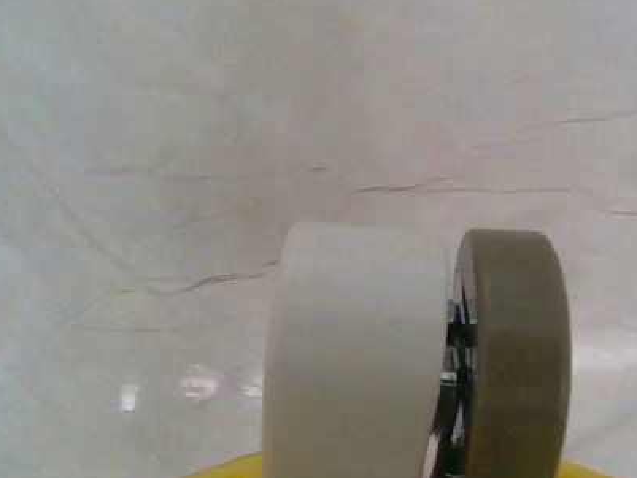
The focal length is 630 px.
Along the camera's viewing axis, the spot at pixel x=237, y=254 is 5.3 inches out.
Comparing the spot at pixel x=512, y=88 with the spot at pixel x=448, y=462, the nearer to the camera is the spot at pixel x=448, y=462.
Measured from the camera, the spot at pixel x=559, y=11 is 4.9 inches away.
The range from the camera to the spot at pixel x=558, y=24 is 4.9 inches.
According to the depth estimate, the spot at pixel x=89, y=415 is 5.7 inches from the camera.
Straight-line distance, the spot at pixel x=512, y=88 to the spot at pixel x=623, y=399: 3.4 inches.
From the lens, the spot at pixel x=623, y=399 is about 6.0 inches away.
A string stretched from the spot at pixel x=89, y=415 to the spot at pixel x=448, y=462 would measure 4.3 inches.
